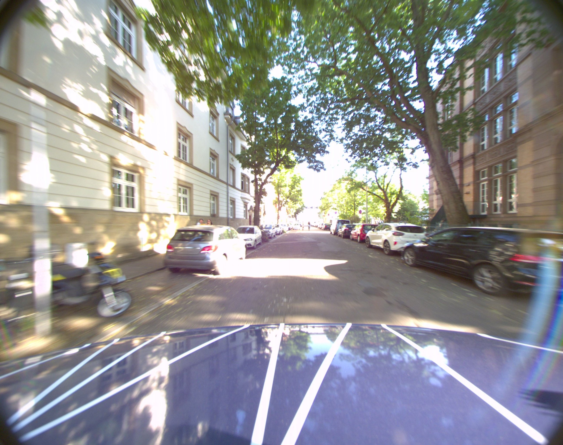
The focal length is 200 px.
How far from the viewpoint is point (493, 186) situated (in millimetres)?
14273

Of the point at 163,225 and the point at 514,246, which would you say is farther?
the point at 163,225

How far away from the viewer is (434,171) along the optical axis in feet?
38.5

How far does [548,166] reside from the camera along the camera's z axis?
9.99 m

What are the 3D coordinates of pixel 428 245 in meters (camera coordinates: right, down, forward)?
(4.45, 0.64, 6.05)

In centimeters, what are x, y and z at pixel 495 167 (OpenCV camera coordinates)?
(1527, -408, 1419)

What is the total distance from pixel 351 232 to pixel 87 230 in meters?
16.2

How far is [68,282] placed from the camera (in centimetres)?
331

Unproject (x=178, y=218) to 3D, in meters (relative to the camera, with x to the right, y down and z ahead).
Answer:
(-5.73, -0.33, 10.83)

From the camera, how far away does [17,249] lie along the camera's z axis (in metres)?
4.78

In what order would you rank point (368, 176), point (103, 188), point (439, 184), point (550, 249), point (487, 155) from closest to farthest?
point (550, 249)
point (103, 188)
point (439, 184)
point (487, 155)
point (368, 176)

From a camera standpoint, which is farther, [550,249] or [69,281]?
[550,249]

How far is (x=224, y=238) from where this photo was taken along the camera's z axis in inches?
269

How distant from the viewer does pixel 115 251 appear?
726cm

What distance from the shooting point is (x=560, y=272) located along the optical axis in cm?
351

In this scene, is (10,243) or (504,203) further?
(504,203)

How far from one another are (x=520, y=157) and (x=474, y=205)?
484cm

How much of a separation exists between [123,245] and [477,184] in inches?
922

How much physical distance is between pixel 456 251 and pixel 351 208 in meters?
32.0

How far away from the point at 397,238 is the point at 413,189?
56.5 metres

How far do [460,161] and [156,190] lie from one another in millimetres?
22836

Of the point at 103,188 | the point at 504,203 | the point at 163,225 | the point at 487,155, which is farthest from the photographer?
the point at 487,155

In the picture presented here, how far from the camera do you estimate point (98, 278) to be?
132 inches
